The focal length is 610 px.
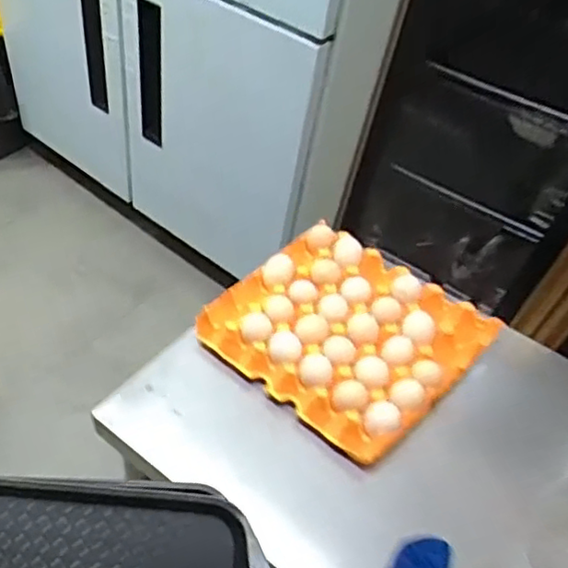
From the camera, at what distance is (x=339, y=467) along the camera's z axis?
74.8cm

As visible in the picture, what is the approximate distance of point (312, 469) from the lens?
740 millimetres

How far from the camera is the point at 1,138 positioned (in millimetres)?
2165

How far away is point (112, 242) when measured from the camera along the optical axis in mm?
1985

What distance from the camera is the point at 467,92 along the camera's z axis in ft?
4.827

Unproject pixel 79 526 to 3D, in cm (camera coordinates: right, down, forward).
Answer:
(-14.3, 17.1, 39.5)

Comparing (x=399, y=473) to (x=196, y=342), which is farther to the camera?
(x=196, y=342)

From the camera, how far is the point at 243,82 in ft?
4.980

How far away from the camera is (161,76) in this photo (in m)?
1.643

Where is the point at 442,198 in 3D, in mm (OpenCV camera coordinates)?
(358, -181, 1678)

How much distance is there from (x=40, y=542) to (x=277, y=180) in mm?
1286

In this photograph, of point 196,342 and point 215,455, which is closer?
point 215,455

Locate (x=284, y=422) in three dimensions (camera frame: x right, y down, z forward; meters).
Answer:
(0.001, 0.175, 0.772)

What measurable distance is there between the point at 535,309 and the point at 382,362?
2.892ft

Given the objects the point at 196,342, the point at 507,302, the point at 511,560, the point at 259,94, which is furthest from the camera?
the point at 507,302

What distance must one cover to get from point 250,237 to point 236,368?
98.0cm

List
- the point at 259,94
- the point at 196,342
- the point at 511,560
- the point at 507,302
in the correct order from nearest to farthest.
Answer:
the point at 511,560 → the point at 196,342 → the point at 259,94 → the point at 507,302

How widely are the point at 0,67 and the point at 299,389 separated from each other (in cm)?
175.6

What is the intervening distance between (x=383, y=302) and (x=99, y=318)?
1146mm

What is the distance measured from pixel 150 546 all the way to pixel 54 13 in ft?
5.699

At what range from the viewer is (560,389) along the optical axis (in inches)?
33.79

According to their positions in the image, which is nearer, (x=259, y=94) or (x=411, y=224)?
(x=259, y=94)

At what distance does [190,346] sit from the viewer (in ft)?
2.727
